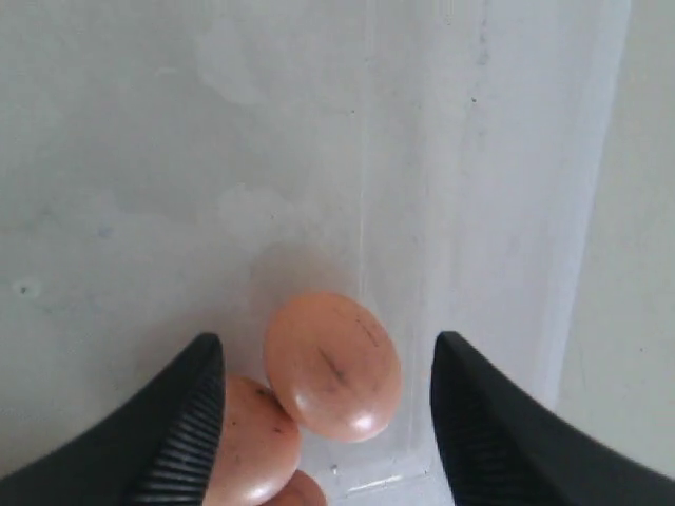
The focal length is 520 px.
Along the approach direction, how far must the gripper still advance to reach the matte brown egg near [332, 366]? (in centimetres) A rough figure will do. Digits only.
4
